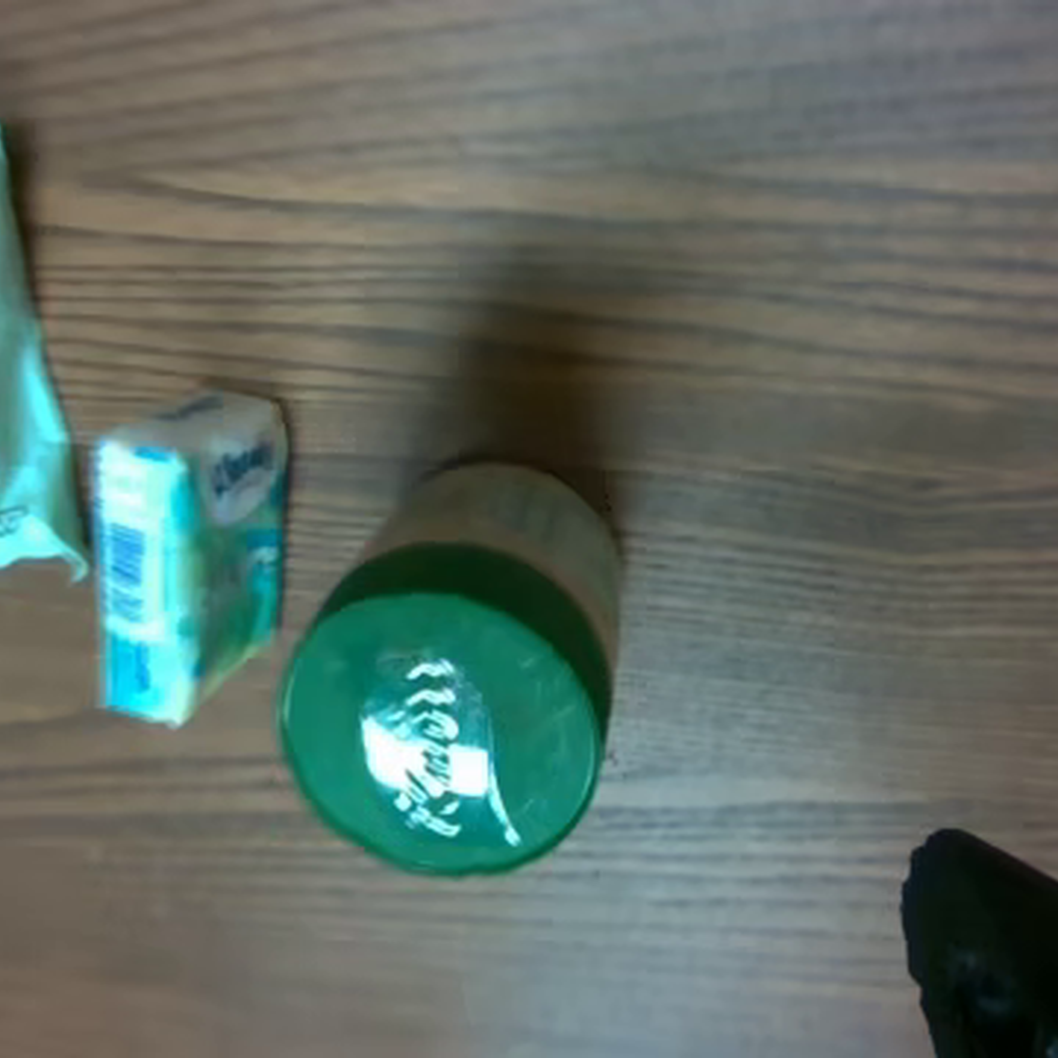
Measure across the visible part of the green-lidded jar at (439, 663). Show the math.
Physical size ≈ 6.0 cm
Opposite edges: (302, 644), (610, 688)
Apparent size = √((610 − 302)² + (688 − 644)²) = 311 px
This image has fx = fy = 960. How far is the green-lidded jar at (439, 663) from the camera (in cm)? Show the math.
Depth = focal length × physical size / apparent size = 960 × 6.0 / 311 = 18.5 cm
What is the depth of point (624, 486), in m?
0.245
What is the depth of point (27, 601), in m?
0.299
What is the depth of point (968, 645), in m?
0.241
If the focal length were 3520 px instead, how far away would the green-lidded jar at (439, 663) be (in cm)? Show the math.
Depth = focal length × physical size / apparent size = 3520 × 6.0 / 311 = 67.9 cm
